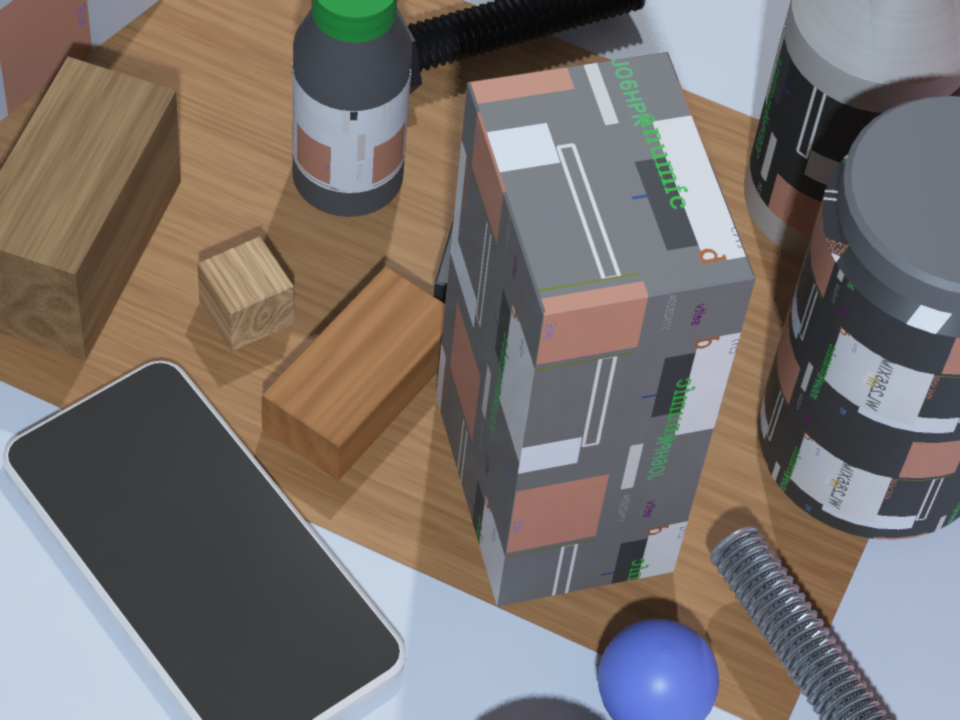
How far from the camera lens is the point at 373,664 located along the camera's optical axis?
2.621 feet

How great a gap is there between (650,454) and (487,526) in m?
0.079

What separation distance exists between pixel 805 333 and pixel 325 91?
0.194 metres

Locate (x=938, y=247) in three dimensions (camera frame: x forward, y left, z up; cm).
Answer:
(73.1, -13.9, 3.4)

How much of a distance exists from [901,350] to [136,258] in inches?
11.63

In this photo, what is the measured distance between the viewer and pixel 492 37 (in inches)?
37.02

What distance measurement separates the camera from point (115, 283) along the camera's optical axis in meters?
0.873

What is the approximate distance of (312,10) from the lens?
0.841 metres

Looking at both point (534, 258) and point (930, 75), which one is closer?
point (534, 258)

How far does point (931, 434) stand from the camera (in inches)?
30.86

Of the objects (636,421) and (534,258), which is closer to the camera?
(534,258)

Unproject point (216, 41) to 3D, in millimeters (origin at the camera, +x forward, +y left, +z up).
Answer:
(955, 105, 126)

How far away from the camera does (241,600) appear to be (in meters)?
0.809

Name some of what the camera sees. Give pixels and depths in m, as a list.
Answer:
- bottle [350,105]: 0.857 m
- ball [658,673]: 0.771 m

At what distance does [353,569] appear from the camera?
2.717 feet

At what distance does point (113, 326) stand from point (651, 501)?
8.57 inches

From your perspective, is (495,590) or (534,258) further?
(495,590)

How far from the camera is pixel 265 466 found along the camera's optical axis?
848 mm
